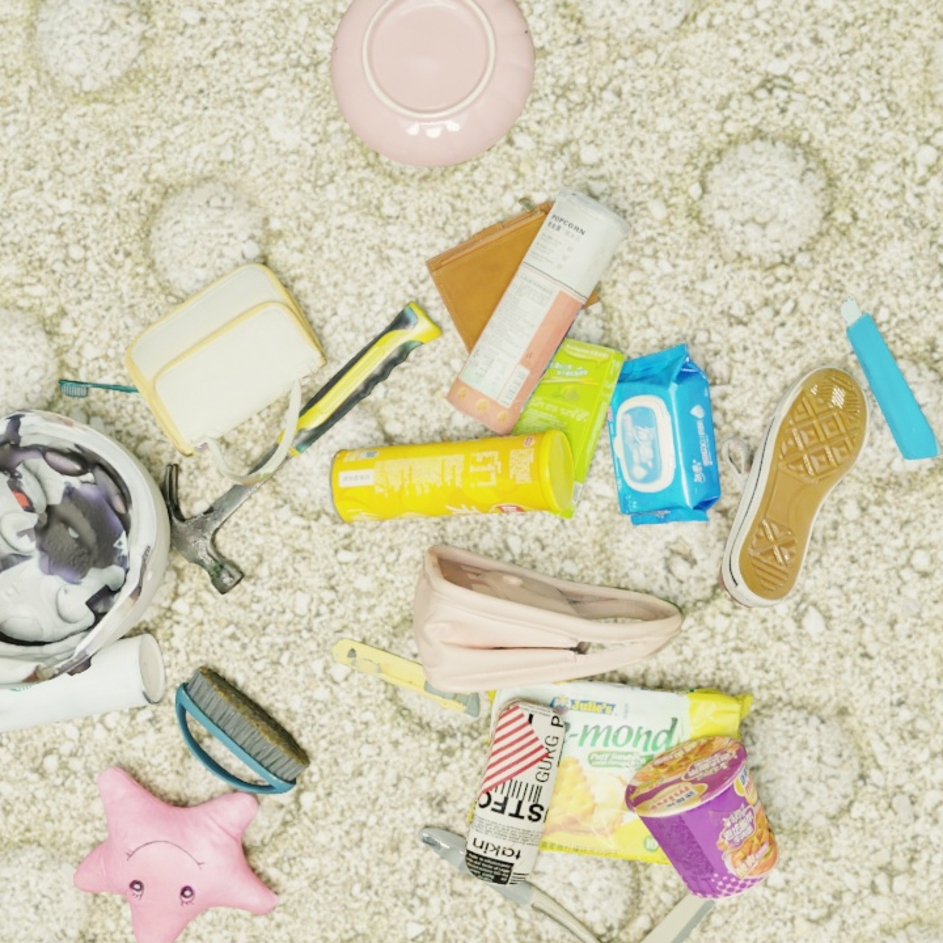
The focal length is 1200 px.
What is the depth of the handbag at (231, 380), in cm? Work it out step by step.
Opposite edges: (164, 316), (275, 471)
Physical size across the line of sight ≈ 17.4 cm
Size in pixels = √((275 - 164)² + (471 - 316)²) = 191 px
Depth = focal length × physical size / size in pixels = 1200 × 17.4 / 191 = 109.3 cm
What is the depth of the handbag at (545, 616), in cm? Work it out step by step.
Opposite edges: (419, 574), (674, 635)
Physical size across the line of sight ≈ 22.8 cm
Size in pixels = √((674 - 419)² + (635 - 574)²) = 262 px
Depth = focal length × physical size / size in pixels = 1200 × 22.8 / 262 = 104.4 cm
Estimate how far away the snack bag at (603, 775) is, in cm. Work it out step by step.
Opposite edges: (492, 702), (752, 700)
Physical size across the line of sight ≈ 23.6 cm
Size in pixels = √((752 - 492)² + (702 - 700)²) = 260 px
Depth = focal length × physical size / size in pixels = 1200 × 23.6 / 260 = 108.9 cm
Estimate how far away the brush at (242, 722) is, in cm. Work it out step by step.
Opposite edges: (177, 687), (291, 788)
Physical size across the line of sight ≈ 14.2 cm
Size in pixels = √((291 - 177)² + (788 - 687)²) = 152 px
Depth = focal length × physical size / size in pixels = 1200 × 14.2 / 152 = 112.1 cm
